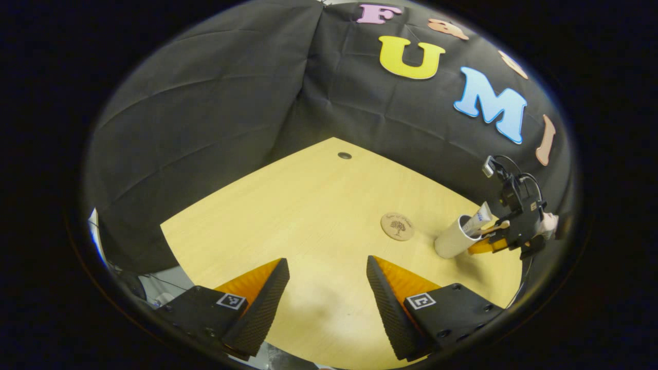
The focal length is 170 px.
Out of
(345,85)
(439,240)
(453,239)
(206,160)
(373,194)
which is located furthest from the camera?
(345,85)

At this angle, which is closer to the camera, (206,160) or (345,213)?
(345,213)

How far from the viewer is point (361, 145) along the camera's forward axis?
0.902m

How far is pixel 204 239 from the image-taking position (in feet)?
0.914

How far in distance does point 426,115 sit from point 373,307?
0.889 meters

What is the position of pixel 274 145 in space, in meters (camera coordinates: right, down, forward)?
(-0.367, -0.321, 1.006)

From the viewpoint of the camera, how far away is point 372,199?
500 millimetres

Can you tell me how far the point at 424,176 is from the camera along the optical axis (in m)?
0.709

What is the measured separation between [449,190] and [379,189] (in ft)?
1.381

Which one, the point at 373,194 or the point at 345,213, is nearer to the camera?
the point at 345,213

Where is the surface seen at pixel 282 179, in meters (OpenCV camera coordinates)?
(-0.151, -0.033, 0.511)

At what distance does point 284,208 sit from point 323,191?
13.7 cm

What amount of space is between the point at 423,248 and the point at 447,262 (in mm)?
95

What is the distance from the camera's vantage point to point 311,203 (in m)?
0.443

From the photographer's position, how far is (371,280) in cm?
11.9

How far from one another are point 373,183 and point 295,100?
0.872 m

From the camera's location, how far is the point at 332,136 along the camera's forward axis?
91.9 cm

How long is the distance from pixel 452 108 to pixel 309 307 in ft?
3.278

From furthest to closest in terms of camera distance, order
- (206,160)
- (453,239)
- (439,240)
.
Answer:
(206,160), (439,240), (453,239)

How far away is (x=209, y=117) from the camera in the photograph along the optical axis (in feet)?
1.871

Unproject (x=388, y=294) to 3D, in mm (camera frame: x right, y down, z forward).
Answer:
(38, 78, 79)

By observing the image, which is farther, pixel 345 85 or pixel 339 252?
pixel 345 85

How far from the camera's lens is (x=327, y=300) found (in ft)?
0.772
